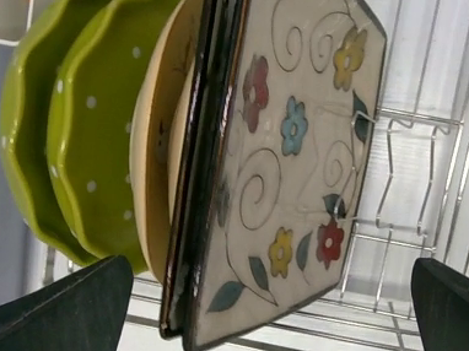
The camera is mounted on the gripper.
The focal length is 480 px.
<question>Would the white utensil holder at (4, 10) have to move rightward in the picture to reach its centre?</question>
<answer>yes</answer>
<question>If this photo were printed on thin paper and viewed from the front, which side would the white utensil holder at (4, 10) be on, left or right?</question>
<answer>left</answer>
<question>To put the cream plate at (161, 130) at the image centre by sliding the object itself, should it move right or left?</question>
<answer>right</answer>
